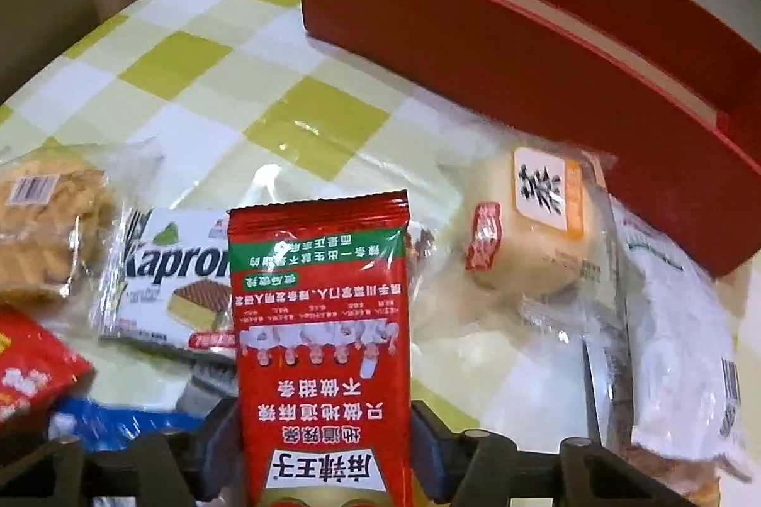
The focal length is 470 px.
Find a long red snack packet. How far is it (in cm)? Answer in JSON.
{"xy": [316, 270], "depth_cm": 13.1}
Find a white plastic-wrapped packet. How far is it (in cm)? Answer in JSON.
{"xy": [687, 398], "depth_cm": 12.1}
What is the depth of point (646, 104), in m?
0.150
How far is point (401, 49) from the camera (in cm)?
22.1
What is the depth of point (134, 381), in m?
0.177
